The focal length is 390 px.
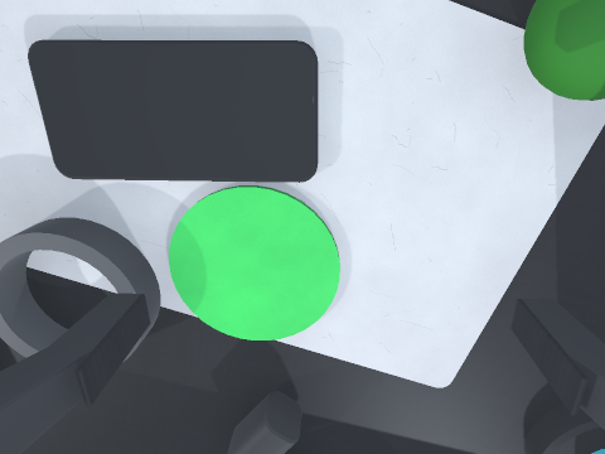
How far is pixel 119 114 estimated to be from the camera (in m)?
0.205

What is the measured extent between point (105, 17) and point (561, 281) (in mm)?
291

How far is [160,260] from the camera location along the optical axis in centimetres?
24.4

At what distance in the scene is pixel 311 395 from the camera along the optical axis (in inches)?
10.87

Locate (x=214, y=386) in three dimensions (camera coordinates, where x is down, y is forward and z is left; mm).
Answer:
(114, 280, 62)

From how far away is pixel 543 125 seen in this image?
195 millimetres

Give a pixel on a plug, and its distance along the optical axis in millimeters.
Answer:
(269, 426), 246 millimeters

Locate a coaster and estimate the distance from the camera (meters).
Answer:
(255, 262), 0.235 meters

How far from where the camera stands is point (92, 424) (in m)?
0.304

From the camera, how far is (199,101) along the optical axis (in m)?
0.199

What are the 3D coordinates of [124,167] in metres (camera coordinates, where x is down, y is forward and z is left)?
(-0.032, 0.215, 0.096)

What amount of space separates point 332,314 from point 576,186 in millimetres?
160

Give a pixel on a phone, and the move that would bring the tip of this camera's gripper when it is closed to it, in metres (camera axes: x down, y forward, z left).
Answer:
(179, 109), offset (-0.084, 0.090, 0.070)

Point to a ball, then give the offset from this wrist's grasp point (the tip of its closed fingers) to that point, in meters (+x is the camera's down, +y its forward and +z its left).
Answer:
(604, 43), offset (-0.090, 0.023, -0.101)

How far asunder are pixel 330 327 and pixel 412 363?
6.2 cm

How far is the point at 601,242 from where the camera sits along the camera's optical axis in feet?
0.710

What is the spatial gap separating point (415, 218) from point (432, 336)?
83mm

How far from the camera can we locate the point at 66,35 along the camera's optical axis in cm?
20.1
